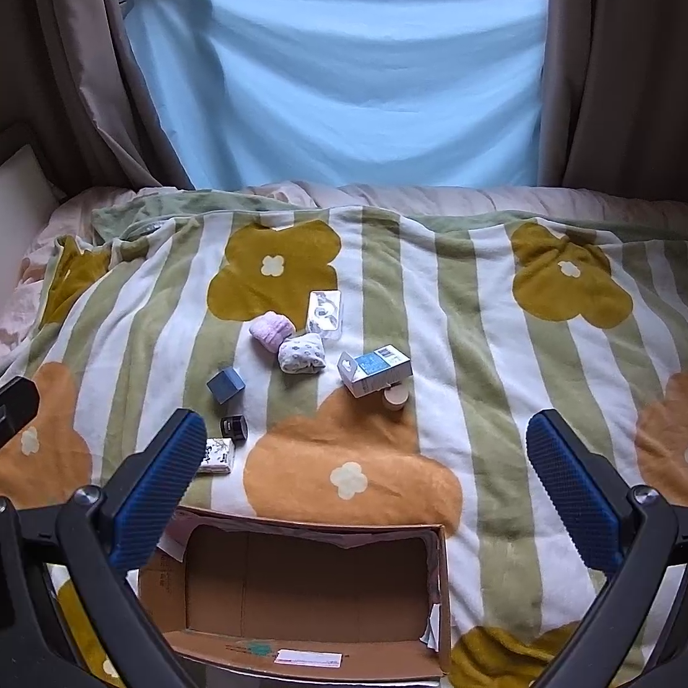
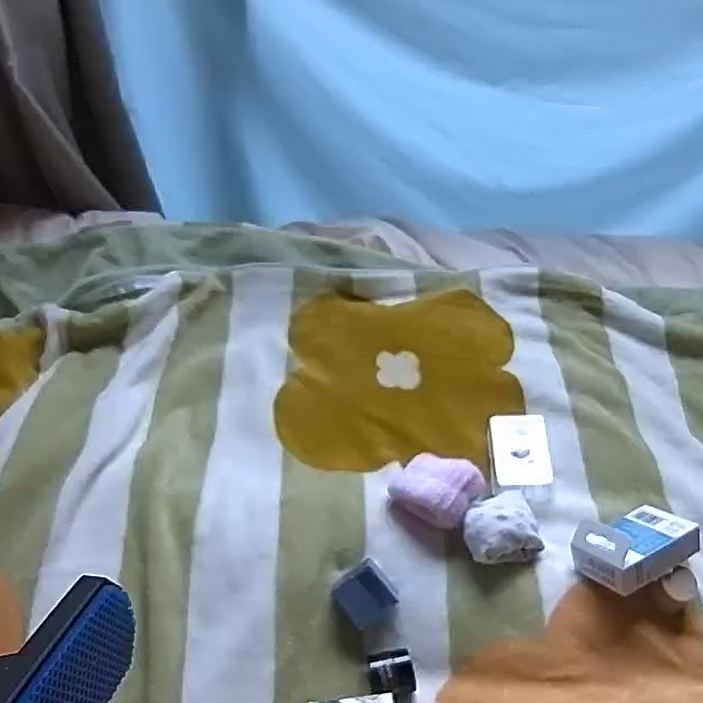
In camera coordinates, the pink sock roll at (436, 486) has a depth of 59.1 cm.
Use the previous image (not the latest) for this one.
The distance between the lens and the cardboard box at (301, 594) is 33.8 cm.
